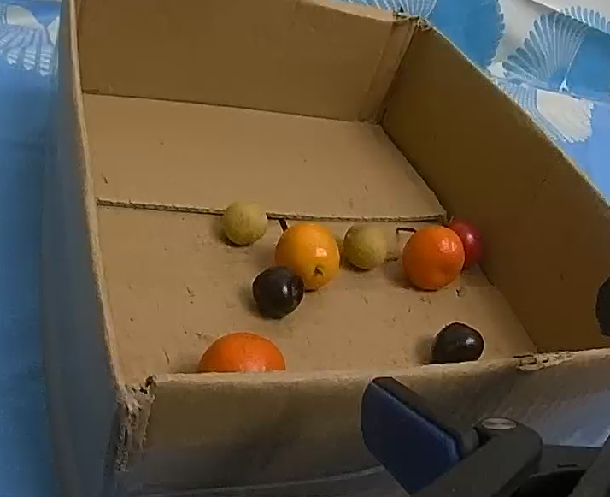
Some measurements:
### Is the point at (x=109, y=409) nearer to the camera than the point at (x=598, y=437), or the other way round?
the point at (x=109, y=409)

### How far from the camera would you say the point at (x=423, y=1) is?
about 74.4 cm

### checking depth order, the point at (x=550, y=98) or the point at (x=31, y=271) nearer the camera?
the point at (x=31, y=271)

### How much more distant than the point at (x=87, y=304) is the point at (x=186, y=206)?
about 20.1 cm

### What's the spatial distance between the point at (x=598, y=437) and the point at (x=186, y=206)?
about 26.7 cm

